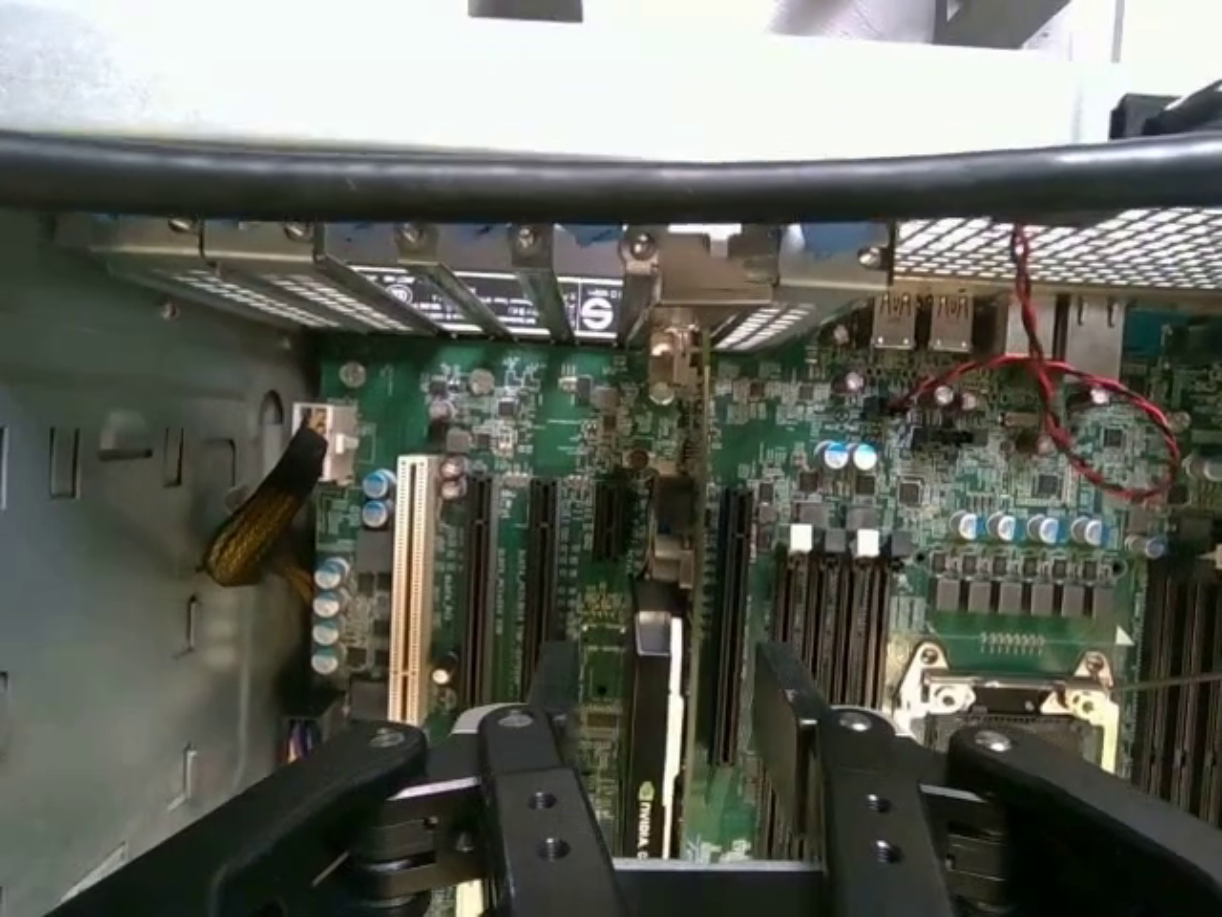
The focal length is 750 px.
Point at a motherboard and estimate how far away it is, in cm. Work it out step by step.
Pixel: (537, 495)
Edge pixels: (313, 606), (1167, 567)
Size in the image = sqrt((1167 - 313)**2 + (606 - 567)**2) = 855 px
Physical size ~ 27.8 cm
Depth = focal length * physical size / size in the image = 750 * 27.8 / 855 = 24.4 cm
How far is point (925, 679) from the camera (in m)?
0.245
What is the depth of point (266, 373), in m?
0.221
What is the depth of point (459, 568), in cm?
24.6
